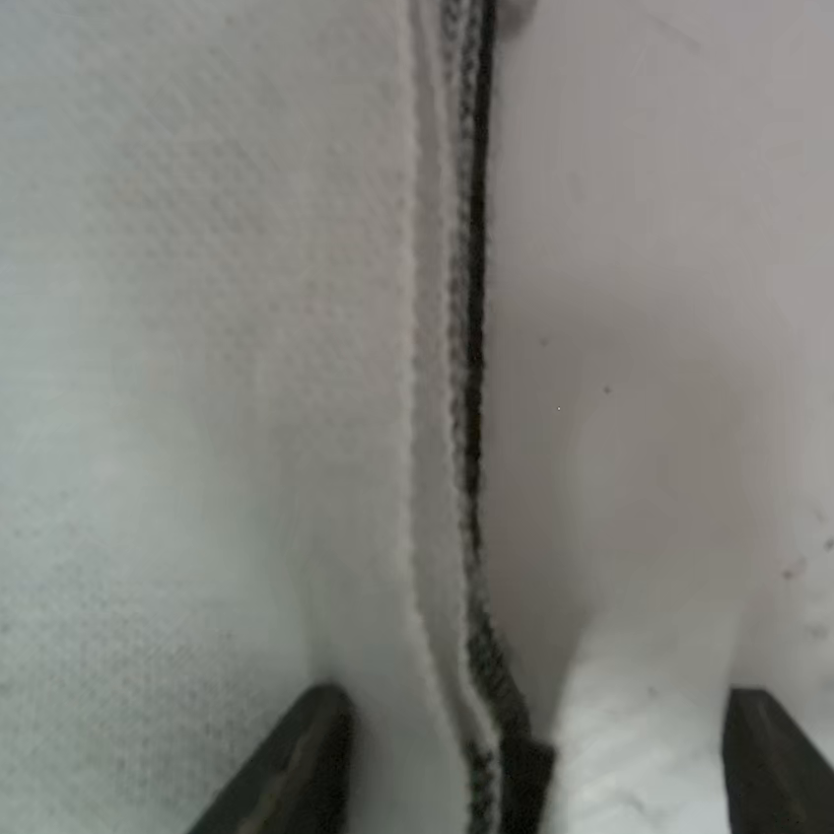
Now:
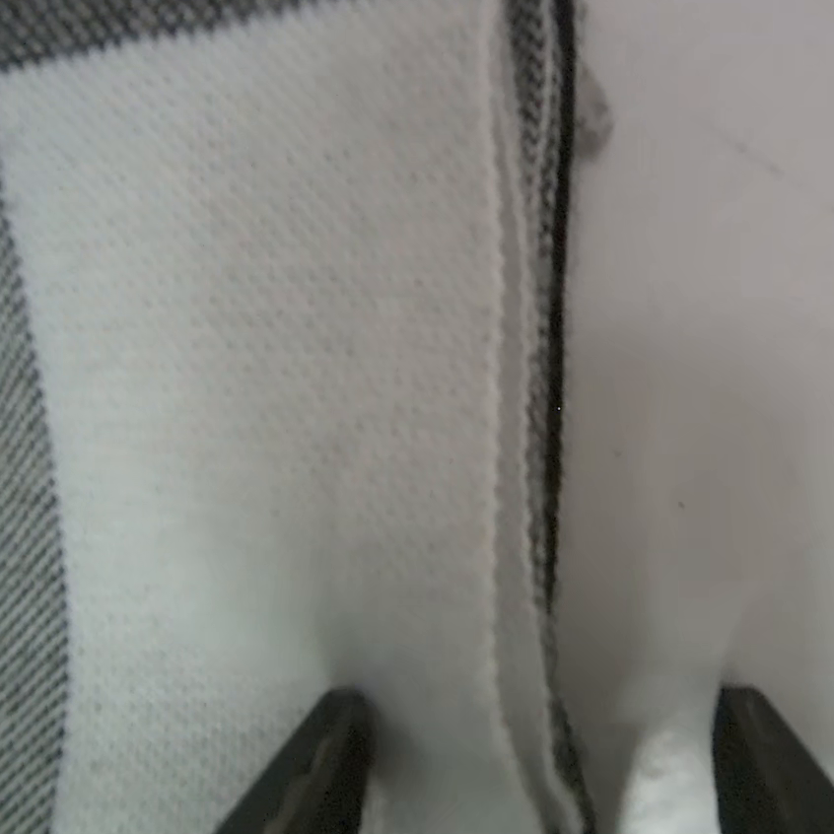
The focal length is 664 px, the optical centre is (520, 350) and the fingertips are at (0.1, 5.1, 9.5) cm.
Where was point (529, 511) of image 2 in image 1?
[452, 388]
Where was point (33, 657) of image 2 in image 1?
out of view
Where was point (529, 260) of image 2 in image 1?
[449, 134]
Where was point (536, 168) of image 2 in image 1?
[457, 45]
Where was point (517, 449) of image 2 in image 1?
[437, 325]
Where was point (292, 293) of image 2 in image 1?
[194, 170]
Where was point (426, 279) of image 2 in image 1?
[338, 146]
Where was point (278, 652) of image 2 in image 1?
[208, 557]
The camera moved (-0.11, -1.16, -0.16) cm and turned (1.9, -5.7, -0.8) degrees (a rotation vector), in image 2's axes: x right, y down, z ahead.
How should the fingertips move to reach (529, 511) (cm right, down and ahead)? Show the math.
Same point in image 1: (452, 388)
Lens distortion: small, but non-square pixels can throw off triangulation
Estimated depth ~ 8.3 cm
Right of the camera = (x - centre x) * depth / focal length = (529 - 520) * 8.3 / 664 = 0.1 cm
Down from the camera = (y - centre y) * depth / focal length = (511 - 350) * 8.3 / 664 = 2.0 cm
Offset = (right, down, depth) - fingertips = (0.1, 2.0, 8.3) - (0.1, 5.1, 9.5) = (0.0, -3.1, -1.2) cm
Would the fingertips close on that exact spot? no
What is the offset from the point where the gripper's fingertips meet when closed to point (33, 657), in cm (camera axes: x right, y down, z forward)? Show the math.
Same point in image 1: out of view, so can't triangulate
Estimated depth ~ 10.2 cm
Right of the camera ~ -7.5 cm
Down from the camera ~ 4.4 cm
Offset = (right, down, depth) - fingertips = (-7.5, 4.4, 10.2) - (0.1, 5.1, 9.5) = (-7.6, -0.7, 0.7) cm
Would the fingertips close on that exact spot? no
